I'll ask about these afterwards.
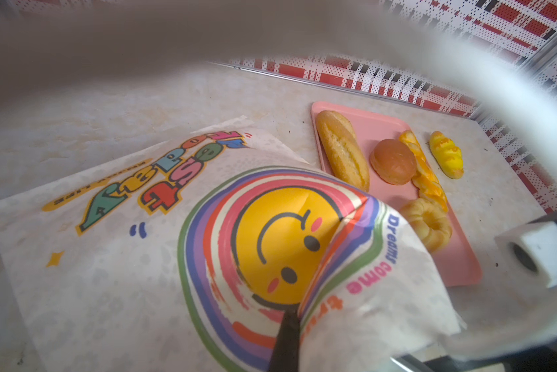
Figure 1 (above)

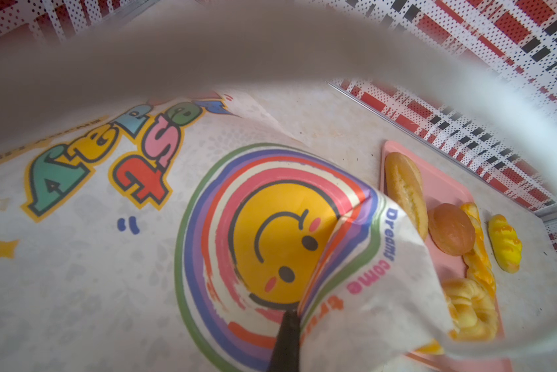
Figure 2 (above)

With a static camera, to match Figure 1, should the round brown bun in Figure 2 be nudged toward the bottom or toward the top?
toward the top
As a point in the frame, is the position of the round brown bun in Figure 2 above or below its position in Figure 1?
below
